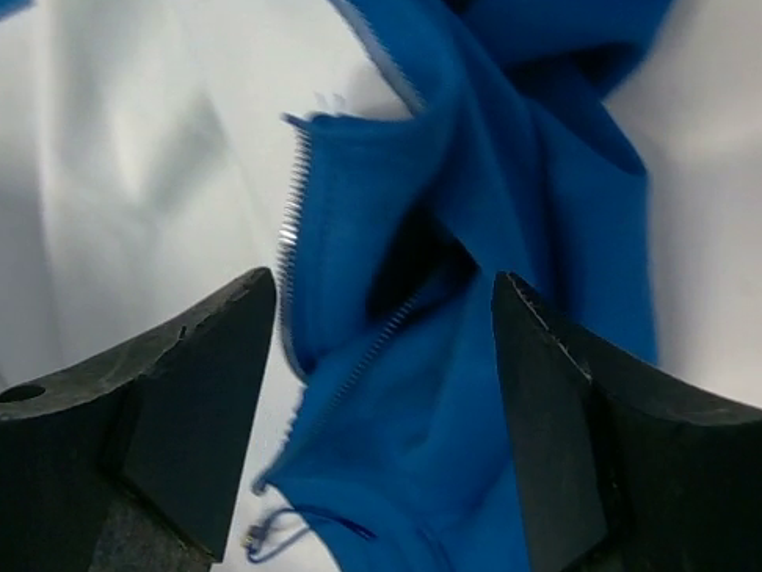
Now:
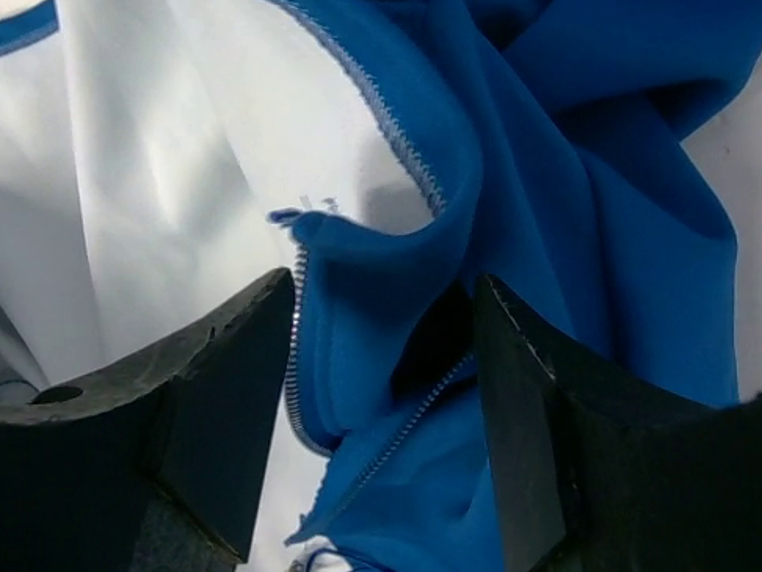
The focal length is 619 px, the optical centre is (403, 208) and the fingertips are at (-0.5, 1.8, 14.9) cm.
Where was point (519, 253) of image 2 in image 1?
[482, 187]
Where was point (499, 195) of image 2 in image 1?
[465, 126]
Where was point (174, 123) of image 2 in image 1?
[143, 96]
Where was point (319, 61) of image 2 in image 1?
[318, 6]
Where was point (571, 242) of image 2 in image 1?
[521, 174]
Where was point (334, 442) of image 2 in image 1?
[311, 364]
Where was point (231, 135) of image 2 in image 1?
[213, 92]
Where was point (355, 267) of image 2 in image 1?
[349, 166]
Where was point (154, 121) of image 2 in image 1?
[121, 95]
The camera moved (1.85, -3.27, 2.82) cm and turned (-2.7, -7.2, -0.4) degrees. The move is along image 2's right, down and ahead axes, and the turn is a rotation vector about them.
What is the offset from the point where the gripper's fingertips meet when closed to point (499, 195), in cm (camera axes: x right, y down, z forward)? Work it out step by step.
Same point in image 1: (465, 126)
Lens distortion: small
With the camera's turn undone = (465, 126) rotated by (2.7, 7.2, 0.4) degrees = (546, 95)
Disparity in y = 95 - 195 = -100 px
Pixels from centre = 95 - 208 = -113 px
Depth = (focal length * move down - pixels from centre * move ahead) / disparity = (619 * (-3.27) - (-113) * 2.82) / (-100) = (-2024.13 - (-318.66)) / (-100) = -1705.47 / (-100) = 17.1 cm
Right of the camera = (x - centre x) * depth / focal length = (499 - 403) * 17.1 / 619 = 2.7 cm
Down from the camera = (y - centre y) * depth / focal length = (195 - 208) * 17.1 / 619 = -0.4 cm
Offset = (right, down, depth) - fingertips = (2.7, -0.4, 17.1) - (-0.5, 1.8, 14.9) = (3.2, -2.2, 2.2) cm
Would closing now pinch that exact spot? no
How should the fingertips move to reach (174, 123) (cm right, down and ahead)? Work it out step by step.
Same point in image 1: (143, 96)
Lens distortion: small
With the camera's turn undone = (143, 96) rotated by (2.7, 7.2, 0.4) degrees = (229, 70)
Disparity in x = 229 - 174 = 55 px
Pixels from centre = 229 - 403 = -174 px
Depth = (focal length * move right - pixels from centre * move ahead) / disparity = (619 * 1.85 - (-174) * 2.82) / 55 = (1145.15 - (-490.68)) / 55 = 1635.83 / 55 = 29.7 cm
Right of the camera = (x - centre x) * depth / focal length = (174 - 403) * 29.7 / 619 = -11.0 cm
Down from the camera = (y - centre y) * depth / focal length = (123 - 208) * 29.7 / 619 = -4.1 cm
Offset = (right, down, depth) - fingertips = (-11.0, -4.1, 29.7) - (-0.5, 1.8, 14.9) = (-10.5, -5.9, 14.8) cm
Would closing now pinch that exact spot? no
